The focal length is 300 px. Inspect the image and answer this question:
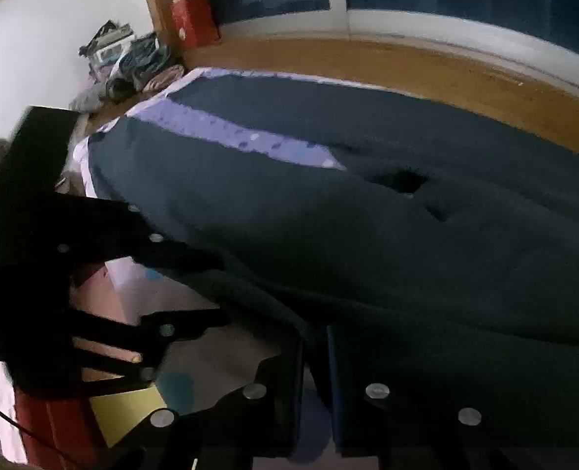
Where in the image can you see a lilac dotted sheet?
(255, 140)

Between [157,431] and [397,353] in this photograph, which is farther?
[397,353]

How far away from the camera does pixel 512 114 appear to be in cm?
27.8

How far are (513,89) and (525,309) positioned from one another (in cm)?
29.2

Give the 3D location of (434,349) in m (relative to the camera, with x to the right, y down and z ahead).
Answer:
(0.073, 0.058, 0.134)

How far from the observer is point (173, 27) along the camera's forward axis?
0.85 meters

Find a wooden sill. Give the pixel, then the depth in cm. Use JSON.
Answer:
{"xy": [476, 71], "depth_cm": 28.9}

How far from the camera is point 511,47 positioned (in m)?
0.29

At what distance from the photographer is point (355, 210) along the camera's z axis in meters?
0.20

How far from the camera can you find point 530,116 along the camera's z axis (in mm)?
260

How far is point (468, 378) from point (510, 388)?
2.5 cm

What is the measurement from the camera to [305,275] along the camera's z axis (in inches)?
7.18

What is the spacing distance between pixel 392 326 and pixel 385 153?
6.92 inches

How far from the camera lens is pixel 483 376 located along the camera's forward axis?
0.380ft

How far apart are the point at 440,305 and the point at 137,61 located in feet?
3.85

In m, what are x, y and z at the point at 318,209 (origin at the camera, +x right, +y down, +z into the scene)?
(0.020, -0.018, 0.212)

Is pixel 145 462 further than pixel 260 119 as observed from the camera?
No

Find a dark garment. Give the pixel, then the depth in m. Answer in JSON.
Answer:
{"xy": [428, 244], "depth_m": 0.176}

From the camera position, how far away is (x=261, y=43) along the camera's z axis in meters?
0.55
